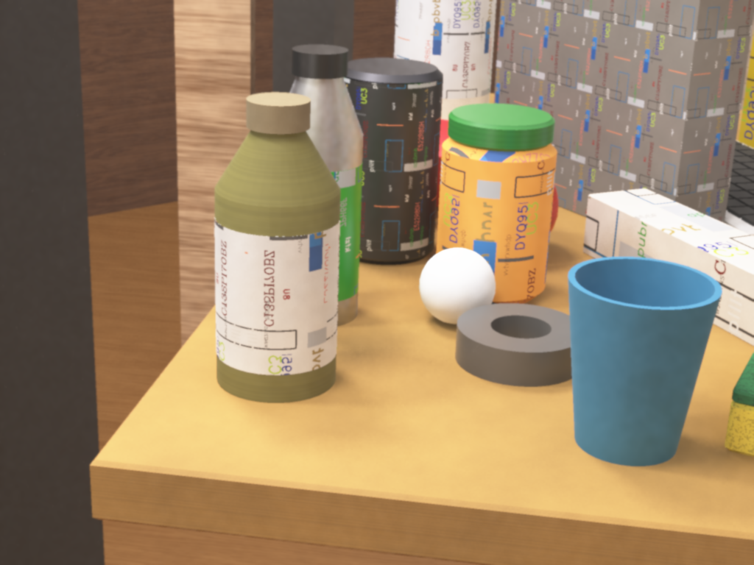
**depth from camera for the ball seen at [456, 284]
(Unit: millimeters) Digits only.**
674

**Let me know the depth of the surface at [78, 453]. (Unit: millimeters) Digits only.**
1481

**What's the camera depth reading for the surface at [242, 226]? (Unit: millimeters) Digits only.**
569

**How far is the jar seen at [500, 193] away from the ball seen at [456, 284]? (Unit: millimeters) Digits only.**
61

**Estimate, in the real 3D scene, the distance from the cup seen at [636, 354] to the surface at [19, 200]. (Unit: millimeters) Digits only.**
878

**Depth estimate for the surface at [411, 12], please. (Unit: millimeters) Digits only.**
1068

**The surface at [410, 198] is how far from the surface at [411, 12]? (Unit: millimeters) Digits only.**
347

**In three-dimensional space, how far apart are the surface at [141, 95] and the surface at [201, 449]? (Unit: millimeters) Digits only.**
3416

